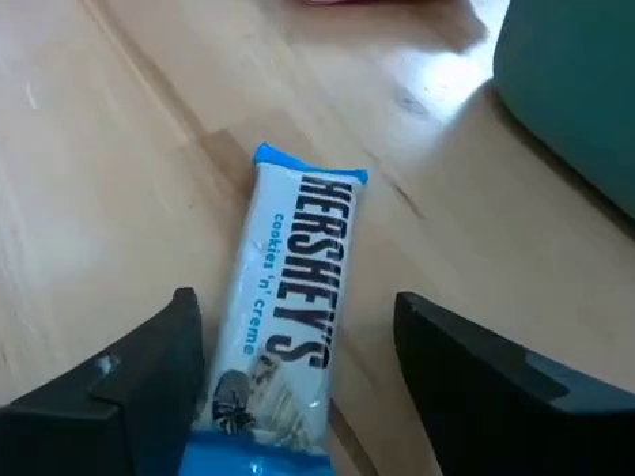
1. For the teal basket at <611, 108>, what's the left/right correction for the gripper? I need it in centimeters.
7.8 centimeters to the right.
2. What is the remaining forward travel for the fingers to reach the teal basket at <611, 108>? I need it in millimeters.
About 22 millimeters.
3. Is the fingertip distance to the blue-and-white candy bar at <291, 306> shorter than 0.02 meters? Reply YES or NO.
YES
